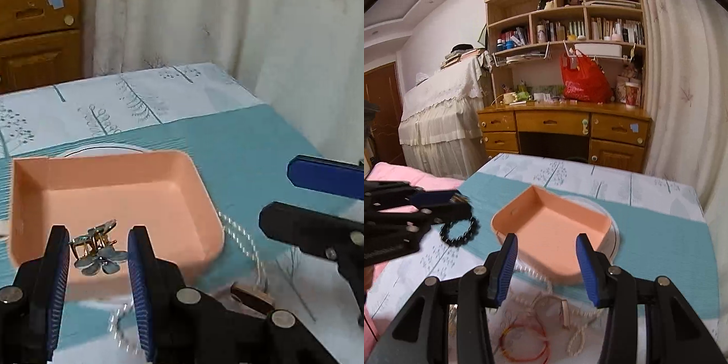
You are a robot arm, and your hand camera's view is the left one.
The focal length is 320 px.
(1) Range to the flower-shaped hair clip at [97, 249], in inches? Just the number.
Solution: 5.0
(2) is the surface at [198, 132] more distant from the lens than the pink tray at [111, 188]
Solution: Yes
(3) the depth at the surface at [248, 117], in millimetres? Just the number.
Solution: 489
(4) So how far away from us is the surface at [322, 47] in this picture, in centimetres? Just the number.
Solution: 40.7
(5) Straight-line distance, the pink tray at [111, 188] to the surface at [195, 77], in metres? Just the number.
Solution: 0.308
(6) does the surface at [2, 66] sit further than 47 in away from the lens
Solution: No
